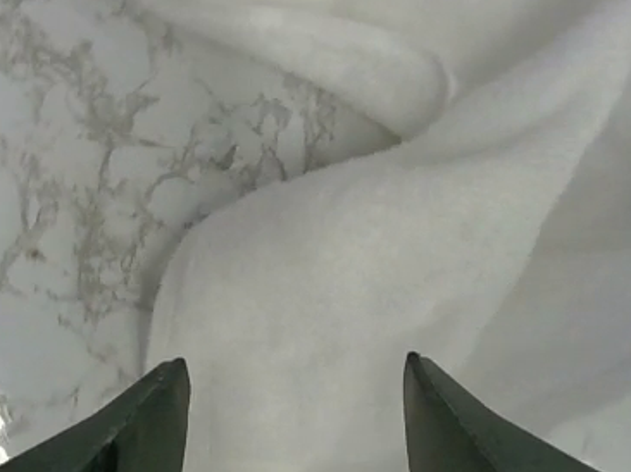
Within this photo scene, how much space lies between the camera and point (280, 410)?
29.7 cm

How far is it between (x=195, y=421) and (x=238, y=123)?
5.28 inches

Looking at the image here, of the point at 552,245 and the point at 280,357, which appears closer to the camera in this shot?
the point at 280,357

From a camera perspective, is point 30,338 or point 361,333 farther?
point 361,333

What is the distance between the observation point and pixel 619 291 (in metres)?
0.38

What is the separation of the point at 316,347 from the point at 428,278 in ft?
0.19

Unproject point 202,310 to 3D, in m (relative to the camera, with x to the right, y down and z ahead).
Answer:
(-0.048, 0.032, 0.285)

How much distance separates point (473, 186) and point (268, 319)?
102 millimetres

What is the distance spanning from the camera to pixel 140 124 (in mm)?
291

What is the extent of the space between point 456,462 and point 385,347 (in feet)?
0.68

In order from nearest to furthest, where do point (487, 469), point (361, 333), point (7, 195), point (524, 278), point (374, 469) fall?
point (487, 469)
point (7, 195)
point (361, 333)
point (374, 469)
point (524, 278)

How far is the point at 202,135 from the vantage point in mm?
301

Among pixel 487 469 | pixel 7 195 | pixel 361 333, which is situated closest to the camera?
pixel 487 469

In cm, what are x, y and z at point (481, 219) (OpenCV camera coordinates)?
(7.0, -0.6, 28.6)

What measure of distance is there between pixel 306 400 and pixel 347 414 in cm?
2.2

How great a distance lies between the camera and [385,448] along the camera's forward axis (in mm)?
321

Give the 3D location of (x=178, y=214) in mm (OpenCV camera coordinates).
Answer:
(-60, -9, 296)

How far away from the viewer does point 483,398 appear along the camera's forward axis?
35.1cm

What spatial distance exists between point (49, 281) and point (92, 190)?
4.2cm

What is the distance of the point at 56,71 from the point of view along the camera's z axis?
27.9 cm

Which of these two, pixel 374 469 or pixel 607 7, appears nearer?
pixel 607 7

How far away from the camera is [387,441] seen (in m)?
0.32

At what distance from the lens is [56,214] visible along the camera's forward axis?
10.94 inches
